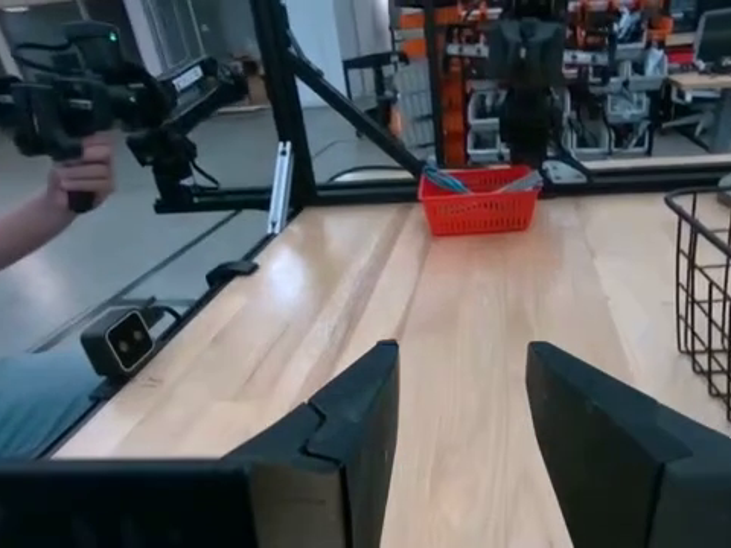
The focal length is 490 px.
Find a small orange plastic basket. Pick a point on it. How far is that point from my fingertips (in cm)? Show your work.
Where the fingertips would meet: at (464, 361), depth ≈ 10.9 cm
Small orange plastic basket: at (489, 212), depth ≈ 60.9 cm
Forward = object depth - fingertip depth = 60.9 - 10.9 = 50.0 cm
Right of the fingertips ≈ 8.0 cm
Down from the fingertips ≈ -9.9 cm
Total distance = √(forward² + right² + down²) = √(50.0² + 8.0² + (-9.9)²) = 51.6 cm
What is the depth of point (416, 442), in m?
0.334
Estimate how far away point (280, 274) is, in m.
0.586
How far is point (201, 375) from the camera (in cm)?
42.1
